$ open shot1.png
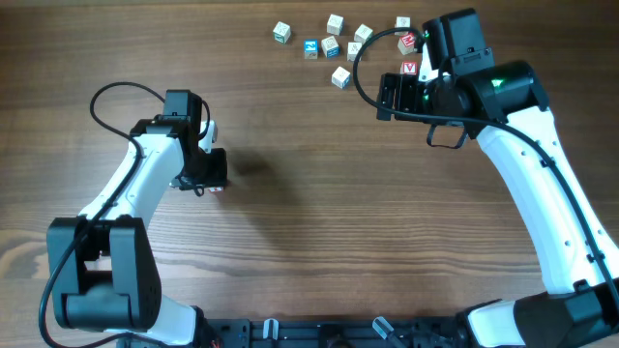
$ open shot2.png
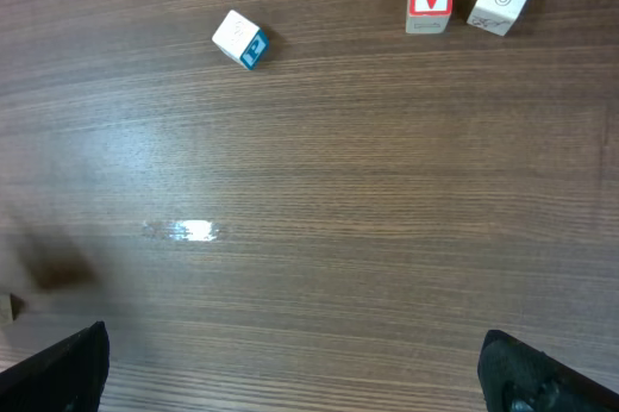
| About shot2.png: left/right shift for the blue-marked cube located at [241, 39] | Left 4.5 cm. |
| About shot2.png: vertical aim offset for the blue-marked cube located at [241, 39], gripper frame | Up 6.6 cm. |
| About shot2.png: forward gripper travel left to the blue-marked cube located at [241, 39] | 27.1 cm. |
